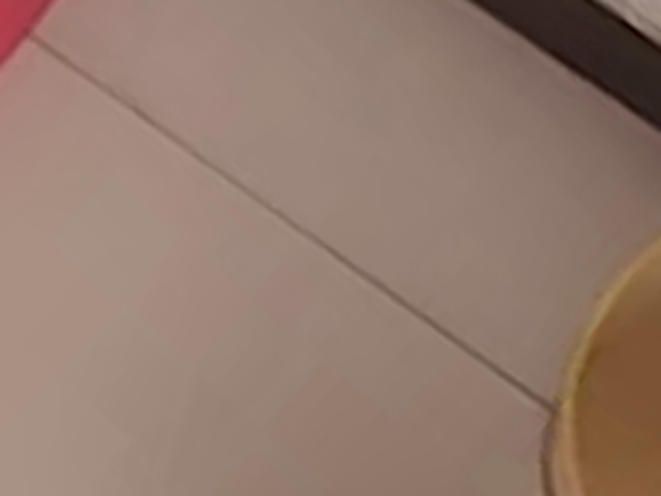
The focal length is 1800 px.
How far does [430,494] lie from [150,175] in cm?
29.0

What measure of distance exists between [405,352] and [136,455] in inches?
7.69

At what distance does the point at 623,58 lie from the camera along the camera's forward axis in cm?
122.9

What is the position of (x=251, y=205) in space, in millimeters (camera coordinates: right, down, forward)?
(-55, -29, 1242)

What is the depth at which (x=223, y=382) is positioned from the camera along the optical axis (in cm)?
120.7

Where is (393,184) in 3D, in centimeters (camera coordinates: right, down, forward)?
(4.3, -4.4, 124.6)

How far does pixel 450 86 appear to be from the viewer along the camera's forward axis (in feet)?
4.133

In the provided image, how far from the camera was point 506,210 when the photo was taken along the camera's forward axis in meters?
1.243

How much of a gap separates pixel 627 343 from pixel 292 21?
0.325 meters

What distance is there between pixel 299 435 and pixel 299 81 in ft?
0.810

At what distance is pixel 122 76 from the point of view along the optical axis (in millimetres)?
1253

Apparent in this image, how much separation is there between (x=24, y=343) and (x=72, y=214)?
0.095 meters

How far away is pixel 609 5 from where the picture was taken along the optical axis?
3.810 feet

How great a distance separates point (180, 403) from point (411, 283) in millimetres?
179

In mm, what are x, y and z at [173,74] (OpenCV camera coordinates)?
(-109, -120, 1253)

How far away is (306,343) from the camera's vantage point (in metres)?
1.224

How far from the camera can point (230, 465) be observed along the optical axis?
1.183 meters

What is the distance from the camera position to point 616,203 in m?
1.236
